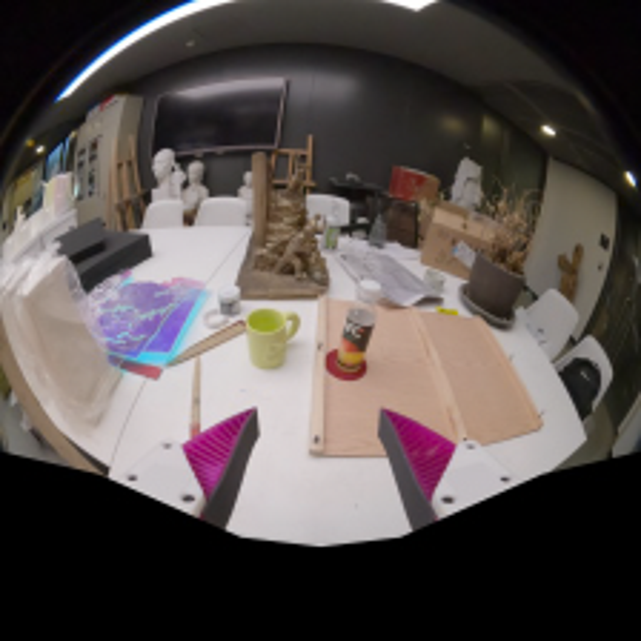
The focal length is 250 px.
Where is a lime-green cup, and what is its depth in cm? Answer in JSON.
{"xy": [270, 344], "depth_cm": 44.5}
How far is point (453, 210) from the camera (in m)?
1.017
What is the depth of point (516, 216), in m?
0.659
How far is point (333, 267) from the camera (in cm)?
91.4
